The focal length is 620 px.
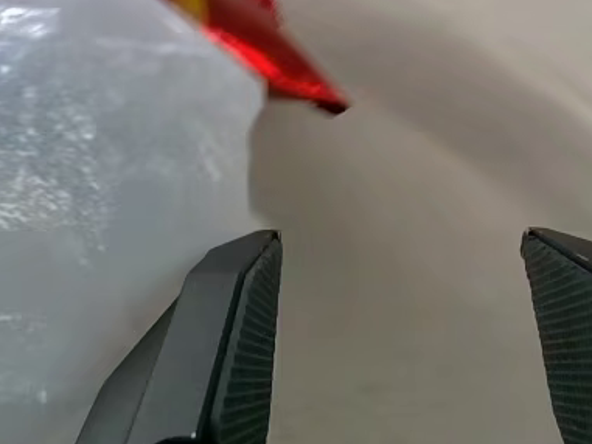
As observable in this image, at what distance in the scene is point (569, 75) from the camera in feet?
0.81

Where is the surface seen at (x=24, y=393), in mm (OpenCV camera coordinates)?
(-32, 20, 75)

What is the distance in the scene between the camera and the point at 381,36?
201 millimetres

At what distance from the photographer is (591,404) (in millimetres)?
70

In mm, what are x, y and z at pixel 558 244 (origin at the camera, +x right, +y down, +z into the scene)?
(39, 3, 88)

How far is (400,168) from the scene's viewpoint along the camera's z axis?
17.0 centimetres

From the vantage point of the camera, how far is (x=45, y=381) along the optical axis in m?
0.08

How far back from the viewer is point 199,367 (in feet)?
0.21

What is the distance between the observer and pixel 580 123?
23.1 cm

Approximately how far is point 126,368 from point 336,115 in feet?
0.37

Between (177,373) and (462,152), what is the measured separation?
146 millimetres

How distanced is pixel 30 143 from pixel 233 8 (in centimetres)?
8.3

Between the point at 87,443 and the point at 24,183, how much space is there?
0.125 feet

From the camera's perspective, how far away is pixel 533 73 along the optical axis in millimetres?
234

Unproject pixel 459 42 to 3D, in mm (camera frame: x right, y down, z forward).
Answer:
(60, -66, 222)

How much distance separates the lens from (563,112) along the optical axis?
0.753ft
